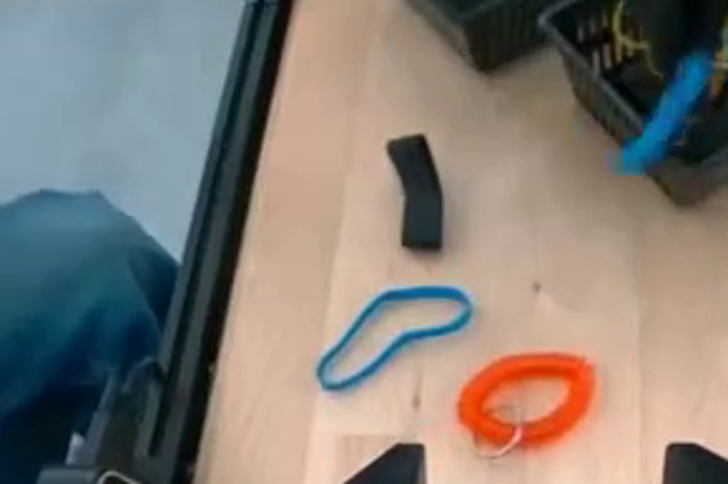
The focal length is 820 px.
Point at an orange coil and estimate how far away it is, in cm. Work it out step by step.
Location: (535, 367)
Endpoints: (460, 401), (591, 401)
Size in pixels = 591 - 460 = 131 px
Real size ≈ 5.5 cm
Depth = focal length · real size / size in pixels = 820 · 5.5 / 131 = 34.4 cm
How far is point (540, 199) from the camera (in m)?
0.393
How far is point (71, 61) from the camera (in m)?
1.635
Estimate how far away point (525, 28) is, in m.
0.411
